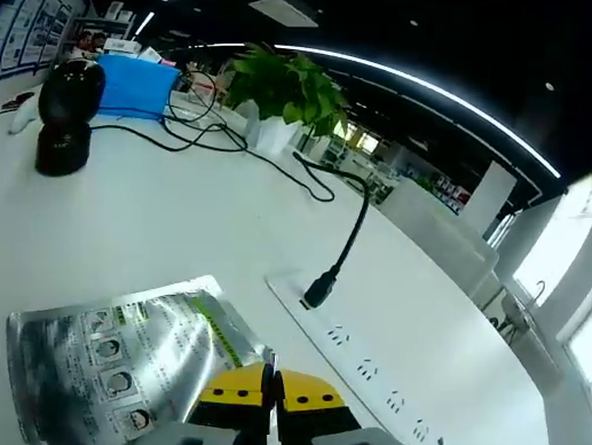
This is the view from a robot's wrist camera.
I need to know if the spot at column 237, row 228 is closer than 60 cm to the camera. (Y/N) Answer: Y
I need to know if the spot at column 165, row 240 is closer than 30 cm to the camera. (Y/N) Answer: Y
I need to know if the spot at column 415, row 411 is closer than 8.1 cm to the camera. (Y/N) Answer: N
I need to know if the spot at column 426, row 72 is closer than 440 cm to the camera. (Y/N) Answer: Y
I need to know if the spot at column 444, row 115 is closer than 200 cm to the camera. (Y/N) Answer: N
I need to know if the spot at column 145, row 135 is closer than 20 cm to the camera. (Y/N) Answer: N
